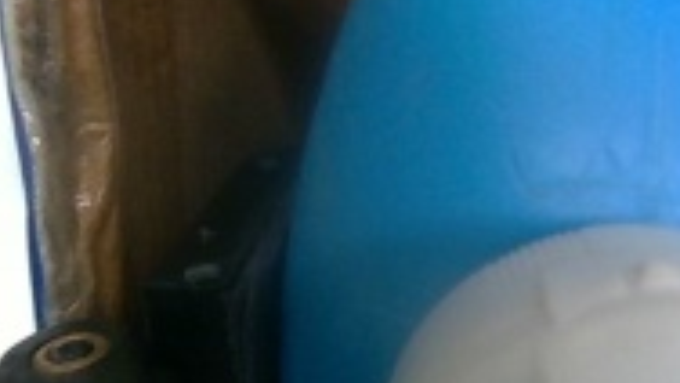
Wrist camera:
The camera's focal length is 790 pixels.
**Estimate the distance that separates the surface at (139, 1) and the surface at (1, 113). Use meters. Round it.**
0.19 meters.

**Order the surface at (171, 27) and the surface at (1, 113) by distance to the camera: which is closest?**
The surface at (171, 27).

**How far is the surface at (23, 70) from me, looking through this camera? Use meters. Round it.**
0.07 meters.

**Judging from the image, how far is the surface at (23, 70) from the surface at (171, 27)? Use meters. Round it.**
0.02 meters.

